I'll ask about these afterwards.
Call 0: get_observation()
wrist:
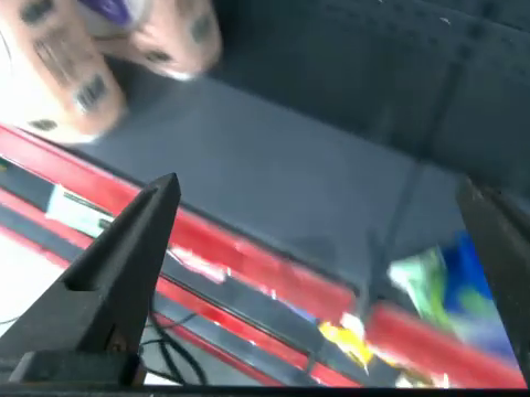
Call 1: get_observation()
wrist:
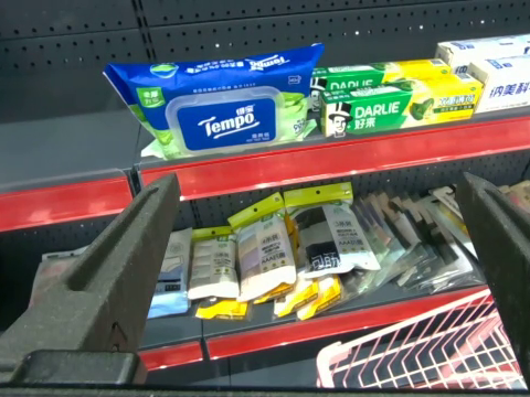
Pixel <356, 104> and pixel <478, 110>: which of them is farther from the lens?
pixel <478, 110>
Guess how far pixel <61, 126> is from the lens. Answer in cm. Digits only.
49
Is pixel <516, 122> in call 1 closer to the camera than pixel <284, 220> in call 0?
no
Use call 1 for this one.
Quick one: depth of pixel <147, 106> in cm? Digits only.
36
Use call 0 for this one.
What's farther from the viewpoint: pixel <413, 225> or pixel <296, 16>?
pixel <296, 16>
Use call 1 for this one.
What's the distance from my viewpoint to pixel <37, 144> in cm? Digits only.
46
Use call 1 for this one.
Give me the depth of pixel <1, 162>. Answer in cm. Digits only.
44
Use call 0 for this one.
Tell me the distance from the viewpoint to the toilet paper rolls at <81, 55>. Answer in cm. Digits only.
29
